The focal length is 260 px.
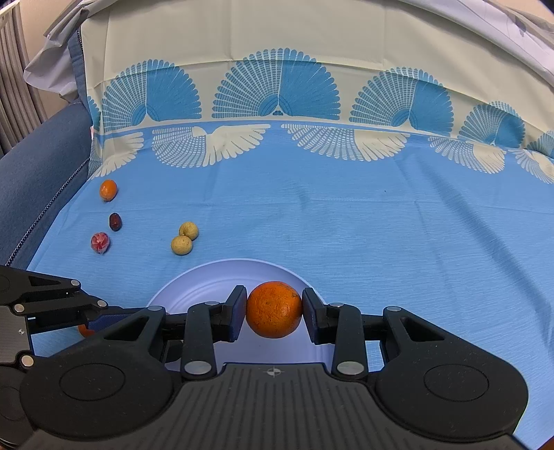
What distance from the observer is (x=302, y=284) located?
25.9 cm

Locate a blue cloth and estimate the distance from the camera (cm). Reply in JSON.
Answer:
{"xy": [346, 215], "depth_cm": 35.6}

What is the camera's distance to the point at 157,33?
40.6 centimetres

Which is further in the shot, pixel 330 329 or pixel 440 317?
pixel 440 317

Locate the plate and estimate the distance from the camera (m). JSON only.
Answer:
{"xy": [194, 287], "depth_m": 0.278}

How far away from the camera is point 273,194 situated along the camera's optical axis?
397mm

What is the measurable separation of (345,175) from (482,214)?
249mm

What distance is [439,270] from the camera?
279 mm

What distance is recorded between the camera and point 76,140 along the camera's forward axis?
0.45m

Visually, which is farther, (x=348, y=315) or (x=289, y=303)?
(x=289, y=303)

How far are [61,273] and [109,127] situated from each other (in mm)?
399

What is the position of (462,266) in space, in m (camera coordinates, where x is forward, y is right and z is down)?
(0.277, 0.248, 0.045)

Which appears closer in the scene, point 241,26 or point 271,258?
point 271,258

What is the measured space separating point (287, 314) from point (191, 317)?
5.3cm

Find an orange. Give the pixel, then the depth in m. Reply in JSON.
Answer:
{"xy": [274, 309], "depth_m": 0.126}

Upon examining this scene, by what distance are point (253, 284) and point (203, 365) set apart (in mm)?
226

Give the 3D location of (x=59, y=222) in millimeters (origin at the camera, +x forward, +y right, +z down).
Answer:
(386, -433, -20)

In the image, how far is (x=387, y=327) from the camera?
8.2 cm

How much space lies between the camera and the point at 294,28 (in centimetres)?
41.4

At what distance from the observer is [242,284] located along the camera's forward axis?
284 mm
